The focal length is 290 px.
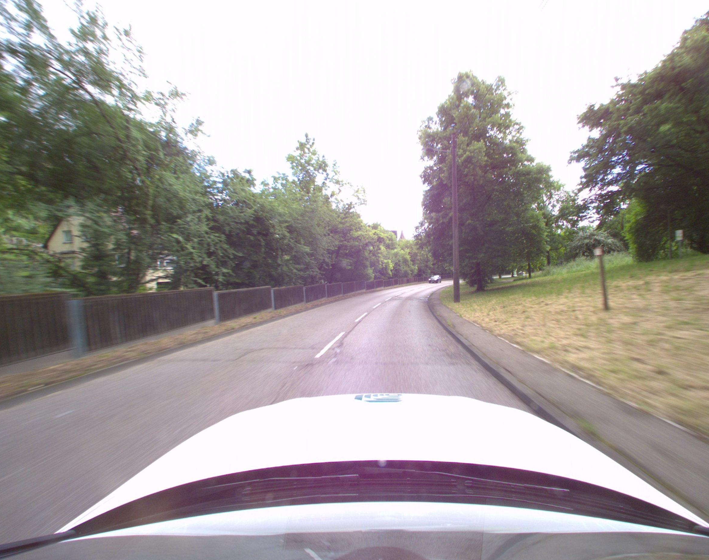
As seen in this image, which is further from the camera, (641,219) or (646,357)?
(641,219)

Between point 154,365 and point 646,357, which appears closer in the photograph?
point 646,357

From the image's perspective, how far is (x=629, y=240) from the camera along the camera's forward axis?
22996 millimetres

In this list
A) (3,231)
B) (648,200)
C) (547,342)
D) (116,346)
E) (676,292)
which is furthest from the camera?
(3,231)

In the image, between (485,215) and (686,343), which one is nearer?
(686,343)

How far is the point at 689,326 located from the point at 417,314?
9.61 metres

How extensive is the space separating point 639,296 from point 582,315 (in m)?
1.93

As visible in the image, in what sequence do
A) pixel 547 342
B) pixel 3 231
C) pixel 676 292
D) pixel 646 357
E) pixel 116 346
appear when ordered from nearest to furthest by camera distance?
pixel 646 357
pixel 547 342
pixel 116 346
pixel 676 292
pixel 3 231

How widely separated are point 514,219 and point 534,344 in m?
19.5

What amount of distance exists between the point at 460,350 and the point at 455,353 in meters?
0.20

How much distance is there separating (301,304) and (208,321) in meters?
7.67

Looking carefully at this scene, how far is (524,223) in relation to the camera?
20.1 metres

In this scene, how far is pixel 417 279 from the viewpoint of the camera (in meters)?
57.7

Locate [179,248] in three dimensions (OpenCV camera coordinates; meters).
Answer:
(-9.13, -1.63, 16.07)

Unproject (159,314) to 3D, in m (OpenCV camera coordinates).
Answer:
(-4.58, 0.80, 7.23)

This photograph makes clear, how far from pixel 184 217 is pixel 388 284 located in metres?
29.1

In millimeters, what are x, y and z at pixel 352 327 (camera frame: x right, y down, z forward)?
(-27, 1628, 10241)

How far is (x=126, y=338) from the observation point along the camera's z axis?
6.37 meters

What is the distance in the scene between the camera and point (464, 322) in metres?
9.84

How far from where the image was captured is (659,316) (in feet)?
19.0

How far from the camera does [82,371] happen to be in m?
5.09

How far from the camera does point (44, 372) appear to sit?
4769 mm

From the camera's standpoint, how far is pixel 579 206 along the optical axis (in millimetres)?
19842
